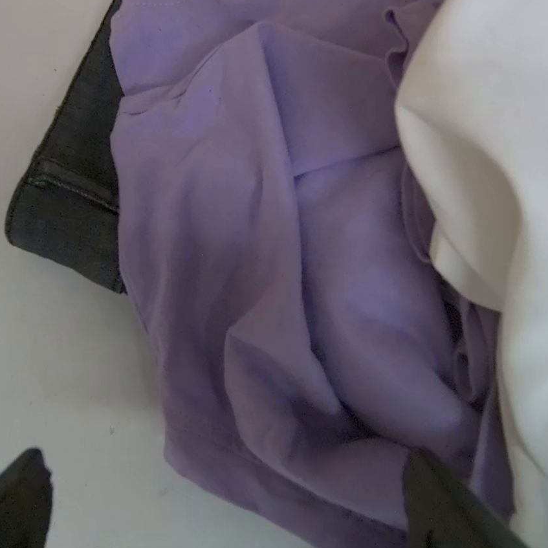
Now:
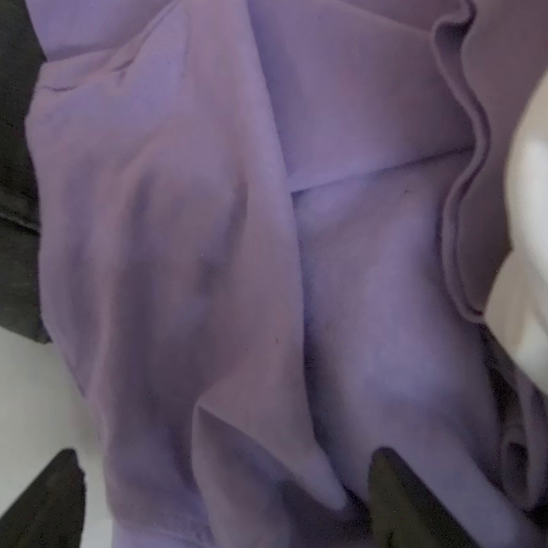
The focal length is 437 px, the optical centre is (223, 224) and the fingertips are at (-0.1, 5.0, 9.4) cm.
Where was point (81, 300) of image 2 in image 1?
[146, 257]
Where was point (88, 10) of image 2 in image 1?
[154, 59]
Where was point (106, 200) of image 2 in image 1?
[165, 188]
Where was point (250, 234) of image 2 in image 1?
[265, 206]
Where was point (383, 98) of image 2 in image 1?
[357, 106]
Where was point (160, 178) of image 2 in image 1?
[203, 170]
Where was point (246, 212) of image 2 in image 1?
[262, 191]
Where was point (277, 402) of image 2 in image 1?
[285, 327]
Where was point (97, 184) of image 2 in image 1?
[159, 177]
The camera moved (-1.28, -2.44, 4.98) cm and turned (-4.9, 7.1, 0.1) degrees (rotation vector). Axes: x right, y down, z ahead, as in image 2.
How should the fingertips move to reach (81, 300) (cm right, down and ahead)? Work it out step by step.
In image 1: (146, 257)
Lens distortion: small
Corrected for the turn = (146, 257) rotated by (4.9, -7.1, -0.1) degrees = (89, 220)
Disparity in y = 220 − 300 = -80 px
Pixels from centre = 220 − 224 = -4 px
Depth = (focal length × move down − pixels from centre × move ahead) ÷ disparity = (437 × (-2.44) − (-4) × 4.98) ÷ (-80) = (-1066.28 − (-19.92)) ÷ (-80) = -1046.36 ÷ (-80) = 13.1 cm
Right of the camera ≈ -4.3 cm
Down from the camera ≈ 2.1 cm
From the fingertips = (right, down, depth) − fingertips = (-4.3, 2.1, 13.1) − (-0.1, 5.0, 9.4) = (-4.2, -2.9, 3.7) cm
Between the fingers? no
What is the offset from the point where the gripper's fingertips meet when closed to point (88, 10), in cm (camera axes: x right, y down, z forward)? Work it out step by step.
In image 1: (154, 59)
Lens distortion: small
Corrected for the turn = (154, 59) rotated by (4.9, -7.1, -0.1) degrees = (93, 9)
Disparity in x = 93 − 88 = 5 px, too small to triangulate
Depth ≈ 14.9 cm
Right of the camera ≈ -4.6 cm
Down from the camera ≈ -6.9 cm
From the fingertips = (right, down, depth) − fingertips = (-4.6, -6.9, 14.9) − (-0.1, 5.0, 9.4) = (-4.5, -11.9, 5.5) cm
Between the fingers? no
